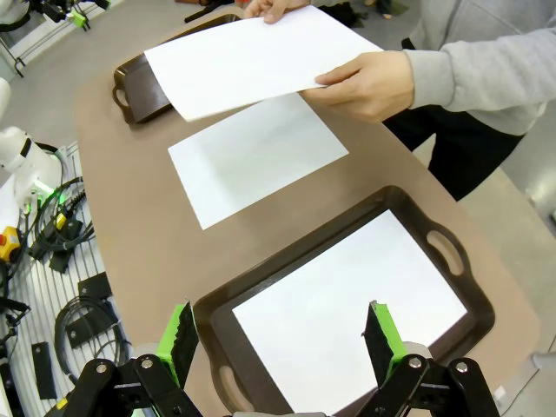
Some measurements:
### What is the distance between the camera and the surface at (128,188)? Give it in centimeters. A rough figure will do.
About 58 cm from the camera.

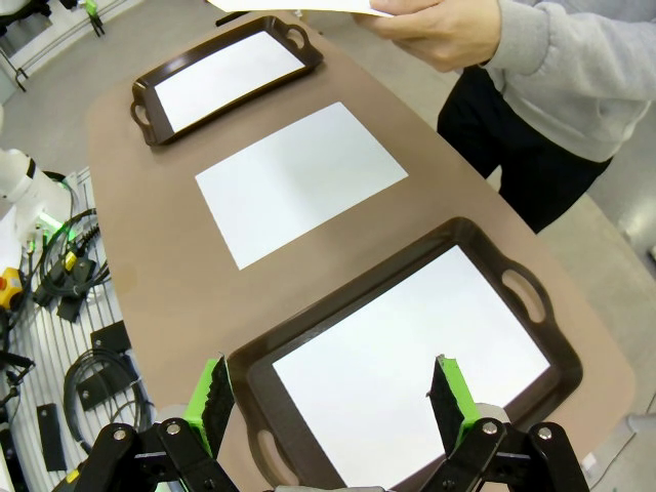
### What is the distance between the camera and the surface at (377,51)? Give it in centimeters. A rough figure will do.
About 208 cm from the camera.

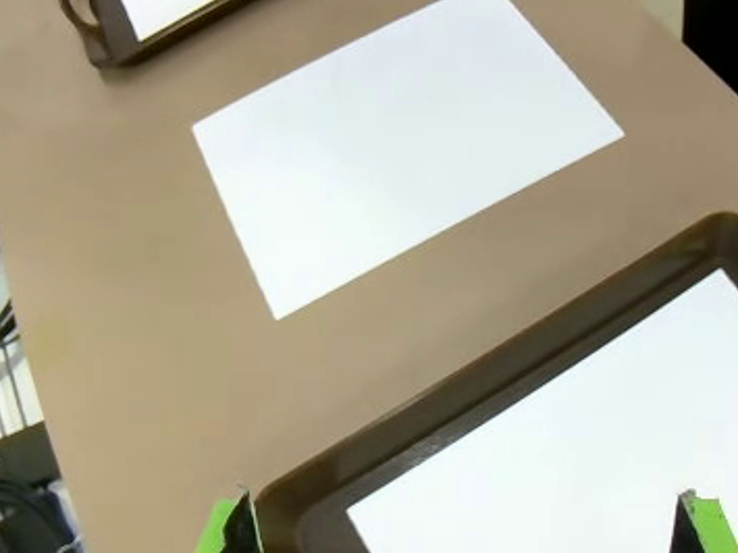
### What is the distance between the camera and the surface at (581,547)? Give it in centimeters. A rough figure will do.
About 42 cm from the camera.

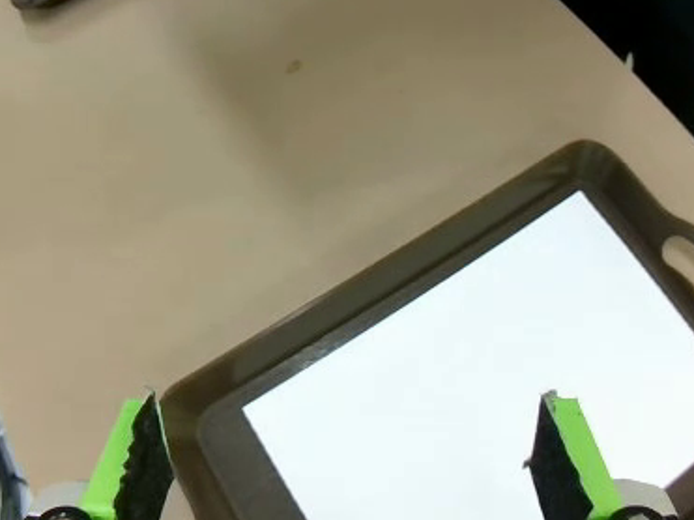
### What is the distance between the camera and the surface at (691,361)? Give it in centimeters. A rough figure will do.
About 44 cm from the camera.

